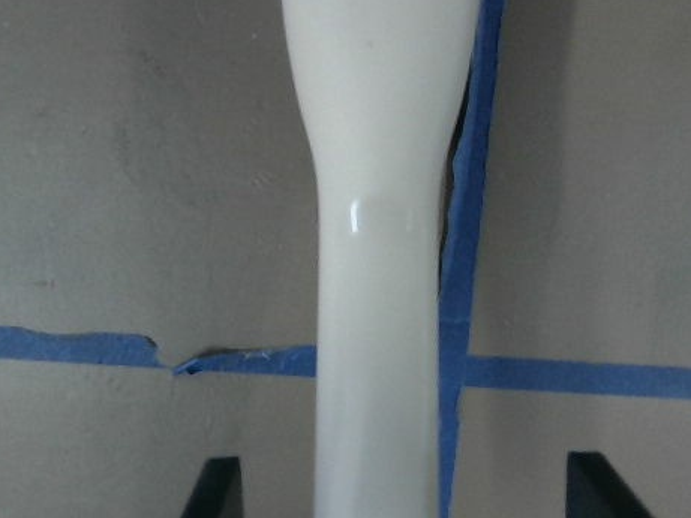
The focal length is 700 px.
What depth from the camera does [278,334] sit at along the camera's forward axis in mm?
199

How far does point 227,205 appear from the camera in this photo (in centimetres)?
18.9

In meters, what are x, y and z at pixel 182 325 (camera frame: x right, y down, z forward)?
(-0.046, 0.019, 0.199)

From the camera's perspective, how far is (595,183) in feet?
0.609

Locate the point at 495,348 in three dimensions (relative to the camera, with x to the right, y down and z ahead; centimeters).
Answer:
(4.3, 2.5, 19.9)

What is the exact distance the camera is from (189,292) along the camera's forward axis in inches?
7.72

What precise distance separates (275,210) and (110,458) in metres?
0.092

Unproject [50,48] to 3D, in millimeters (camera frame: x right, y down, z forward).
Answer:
(-76, -54, 178)

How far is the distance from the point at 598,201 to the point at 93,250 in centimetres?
13.9

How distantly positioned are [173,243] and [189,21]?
0.194ft

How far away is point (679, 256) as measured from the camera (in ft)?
0.627

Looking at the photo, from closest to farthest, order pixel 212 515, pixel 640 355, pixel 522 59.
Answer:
pixel 212 515, pixel 522 59, pixel 640 355

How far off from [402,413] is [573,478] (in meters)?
0.044

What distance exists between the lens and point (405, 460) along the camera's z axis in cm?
13.0

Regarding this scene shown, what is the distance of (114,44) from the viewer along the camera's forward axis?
0.582 ft

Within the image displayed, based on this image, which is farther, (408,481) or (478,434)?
(478,434)

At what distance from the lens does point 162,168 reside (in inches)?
7.34

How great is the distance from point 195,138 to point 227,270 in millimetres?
37

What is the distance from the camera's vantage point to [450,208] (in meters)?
0.187

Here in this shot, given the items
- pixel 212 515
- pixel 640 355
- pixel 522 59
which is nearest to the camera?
pixel 212 515

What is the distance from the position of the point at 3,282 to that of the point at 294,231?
0.274ft

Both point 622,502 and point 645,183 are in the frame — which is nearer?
point 622,502

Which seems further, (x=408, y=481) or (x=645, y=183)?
(x=645, y=183)
